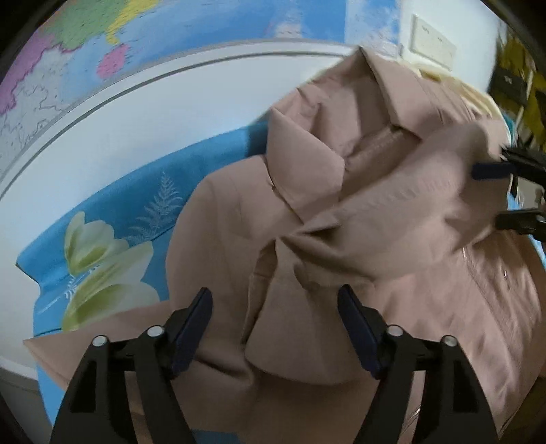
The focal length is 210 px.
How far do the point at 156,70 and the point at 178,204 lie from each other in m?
0.167

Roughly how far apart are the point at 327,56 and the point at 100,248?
40.0 centimetres

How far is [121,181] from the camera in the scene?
8.36 inches

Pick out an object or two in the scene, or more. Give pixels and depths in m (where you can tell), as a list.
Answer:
- rumpled dusty-pink jacket (341, 212)
- blue floral sheet (113, 219): 0.227 m

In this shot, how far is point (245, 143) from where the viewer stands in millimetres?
259

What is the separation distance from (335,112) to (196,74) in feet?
0.545

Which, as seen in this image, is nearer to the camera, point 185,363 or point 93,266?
point 185,363

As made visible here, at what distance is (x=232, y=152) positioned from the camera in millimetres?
257

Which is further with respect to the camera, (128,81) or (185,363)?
(128,81)

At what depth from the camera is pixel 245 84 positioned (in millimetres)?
207

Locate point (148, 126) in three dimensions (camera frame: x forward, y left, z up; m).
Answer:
(0.191, 0.143, 0.125)

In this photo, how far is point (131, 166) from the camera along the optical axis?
0.213 m

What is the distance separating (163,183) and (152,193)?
2.0cm

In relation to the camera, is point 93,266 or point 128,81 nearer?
point 128,81

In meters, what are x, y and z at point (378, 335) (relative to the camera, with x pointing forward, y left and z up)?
(0.069, -0.042, -0.040)

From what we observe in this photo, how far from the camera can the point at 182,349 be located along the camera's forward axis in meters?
0.068

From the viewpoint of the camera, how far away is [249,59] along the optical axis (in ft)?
0.595

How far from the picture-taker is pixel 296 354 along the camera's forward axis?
0.098m
